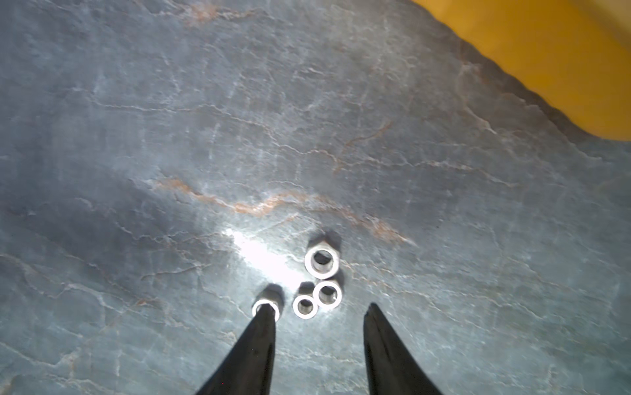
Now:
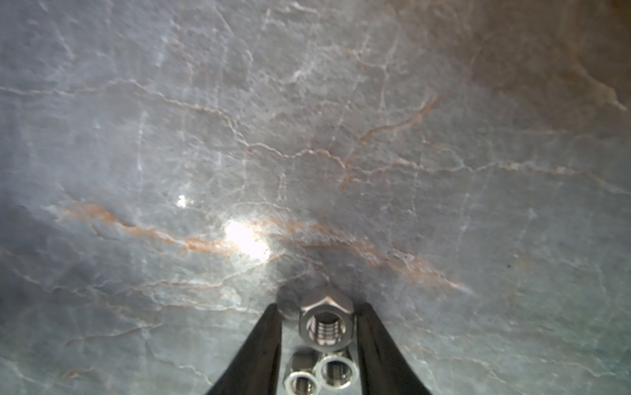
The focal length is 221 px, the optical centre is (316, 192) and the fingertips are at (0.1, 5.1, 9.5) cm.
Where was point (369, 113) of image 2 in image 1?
[351, 130]
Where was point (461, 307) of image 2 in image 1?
[409, 255]
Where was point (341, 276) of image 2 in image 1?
[332, 231]
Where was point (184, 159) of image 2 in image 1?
[239, 152]
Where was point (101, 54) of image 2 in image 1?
[196, 90]
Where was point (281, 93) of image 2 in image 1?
[300, 116]
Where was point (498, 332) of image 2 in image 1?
[433, 273]
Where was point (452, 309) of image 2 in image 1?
[403, 256]
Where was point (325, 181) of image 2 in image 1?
[324, 169]
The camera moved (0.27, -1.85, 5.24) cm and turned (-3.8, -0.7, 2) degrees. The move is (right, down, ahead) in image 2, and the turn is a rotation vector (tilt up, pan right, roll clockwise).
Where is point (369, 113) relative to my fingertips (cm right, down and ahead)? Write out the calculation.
Same point in image 1: (351, 130)
Lens distortion: small
Corrected for the turn = (351, 130) rotated by (3.8, 0.7, -2) degrees = (352, 112)
Parallax in x = 352 - 369 = -17 px
Pixels from centre = 352 - 316 = 36 px
Depth = (focal length * move right - pixels from centre * move ahead) / parallax = (221 * 0.27 - 36 * 5.24) / (-17) = (59.67 - 188.64) / (-17) = -128.97 / (-17) = 7.6 cm
Right of the camera ≈ 1.8 cm
Down from the camera ≈ -2.5 cm
Offset = (right, down, depth) - fingertips = (1.8, -2.5, 7.6) - (0.1, 5.1, 9.5) = (1.7, -7.6, -1.9) cm
Between the fingers? no
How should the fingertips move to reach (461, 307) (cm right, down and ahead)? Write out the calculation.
Same point in image 1: (409, 255)
Lens distortion: small
Corrected for the turn = (409, 255) rotated by (3.8, 0.7, -2) degrees = (413, 236)
Parallax in y = 236 - 307 = -71 px
Pixels from centre = 236 - 192 = 44 px
Depth = (focal length * move down - pixels from centre * move ahead) / parallax = (221 * (-1.85) - 44 * 5.24) / (-71) = (-408.85 - 230.56) / (-71) = -639.41 / (-71) = 9.0 cm
Right of the camera ≈ 5.9 cm
Down from the camera ≈ 4.4 cm
Offset = (right, down, depth) - fingertips = (5.9, 4.4, 9.0) - (0.1, 5.1, 9.5) = (5.8, -0.7, -0.5) cm
Between the fingers? no
